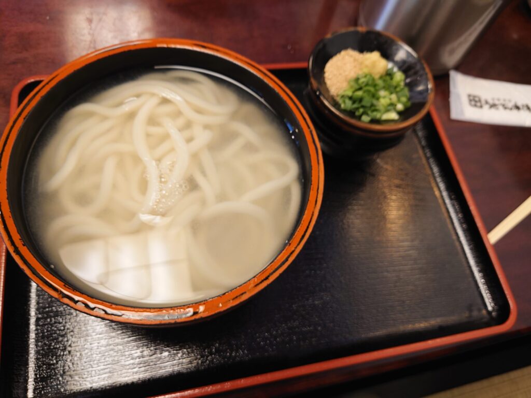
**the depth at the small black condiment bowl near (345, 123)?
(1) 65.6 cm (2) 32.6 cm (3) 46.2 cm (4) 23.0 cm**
(2) 32.6 cm

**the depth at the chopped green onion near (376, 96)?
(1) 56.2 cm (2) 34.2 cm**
(2) 34.2 cm

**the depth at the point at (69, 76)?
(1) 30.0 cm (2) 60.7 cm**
(1) 30.0 cm

